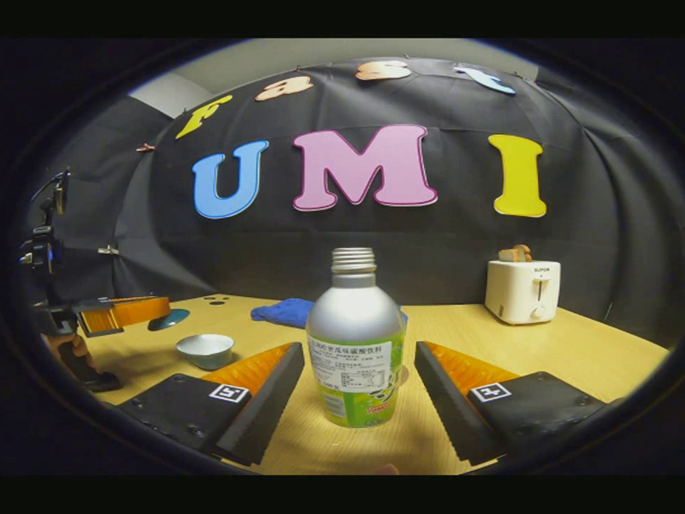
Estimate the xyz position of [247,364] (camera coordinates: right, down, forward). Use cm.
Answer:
(-5.7, 7.1, 11.3)

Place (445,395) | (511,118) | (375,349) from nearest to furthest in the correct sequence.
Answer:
(445,395), (375,349), (511,118)

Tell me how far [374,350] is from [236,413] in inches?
3.45

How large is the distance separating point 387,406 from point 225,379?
124 millimetres

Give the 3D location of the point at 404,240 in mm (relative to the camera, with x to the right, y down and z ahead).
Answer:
(149, -47, 536)

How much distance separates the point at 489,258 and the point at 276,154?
0.66m

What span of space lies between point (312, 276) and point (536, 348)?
1.785ft

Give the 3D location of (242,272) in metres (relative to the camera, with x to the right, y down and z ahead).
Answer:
(-0.307, 0.052, 0.654)

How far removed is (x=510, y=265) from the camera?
35.0 cm

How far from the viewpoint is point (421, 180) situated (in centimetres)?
50.0

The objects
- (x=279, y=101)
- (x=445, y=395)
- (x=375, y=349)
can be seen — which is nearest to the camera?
(x=445, y=395)

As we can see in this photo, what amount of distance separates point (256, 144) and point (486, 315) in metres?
0.81

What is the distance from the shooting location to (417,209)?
0.52 metres

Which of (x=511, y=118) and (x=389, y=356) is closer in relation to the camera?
(x=389, y=356)

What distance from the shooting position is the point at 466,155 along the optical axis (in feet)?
1.51

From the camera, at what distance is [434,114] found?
46.3cm

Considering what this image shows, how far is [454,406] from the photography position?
2.66 inches

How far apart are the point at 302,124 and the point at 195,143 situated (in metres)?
0.43

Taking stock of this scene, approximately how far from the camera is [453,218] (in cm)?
49.8

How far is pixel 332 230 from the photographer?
0.57 metres

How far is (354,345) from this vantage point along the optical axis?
123mm

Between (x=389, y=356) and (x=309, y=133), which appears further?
(x=309, y=133)

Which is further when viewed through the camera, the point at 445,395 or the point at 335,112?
the point at 335,112
